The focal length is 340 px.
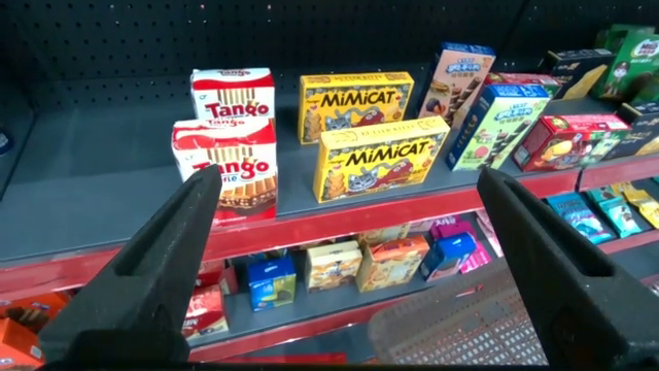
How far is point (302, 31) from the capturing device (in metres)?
0.581

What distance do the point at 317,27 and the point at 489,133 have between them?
13.16 inches

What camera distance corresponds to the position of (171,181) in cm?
48.4

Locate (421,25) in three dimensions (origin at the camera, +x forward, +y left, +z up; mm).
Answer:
(640, -178, 305)

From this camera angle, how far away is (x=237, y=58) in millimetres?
583

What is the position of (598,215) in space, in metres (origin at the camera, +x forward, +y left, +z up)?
(1.092, -0.879, -0.097)

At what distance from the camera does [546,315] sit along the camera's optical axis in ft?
0.282

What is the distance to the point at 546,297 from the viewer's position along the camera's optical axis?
8.6 centimetres

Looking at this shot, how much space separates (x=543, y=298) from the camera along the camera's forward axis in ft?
0.287

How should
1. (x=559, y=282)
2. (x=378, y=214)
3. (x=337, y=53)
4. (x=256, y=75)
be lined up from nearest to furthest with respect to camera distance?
(x=559, y=282)
(x=256, y=75)
(x=378, y=214)
(x=337, y=53)

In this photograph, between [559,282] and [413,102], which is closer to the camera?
[559,282]

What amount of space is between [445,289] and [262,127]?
337 mm

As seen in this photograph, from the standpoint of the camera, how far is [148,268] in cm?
7.9

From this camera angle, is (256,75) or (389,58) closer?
(256,75)

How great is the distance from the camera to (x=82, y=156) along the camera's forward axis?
50.1cm

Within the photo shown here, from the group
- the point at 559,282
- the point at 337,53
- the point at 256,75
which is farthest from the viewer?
the point at 337,53

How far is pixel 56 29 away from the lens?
0.480 meters

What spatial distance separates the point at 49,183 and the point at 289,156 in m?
0.332

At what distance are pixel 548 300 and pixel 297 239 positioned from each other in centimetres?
39.9

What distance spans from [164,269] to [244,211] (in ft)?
1.122

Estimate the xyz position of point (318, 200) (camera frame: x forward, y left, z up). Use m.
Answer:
(0.481, 0.013, -0.021)

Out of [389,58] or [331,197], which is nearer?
[331,197]

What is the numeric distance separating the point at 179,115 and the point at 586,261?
613 millimetres
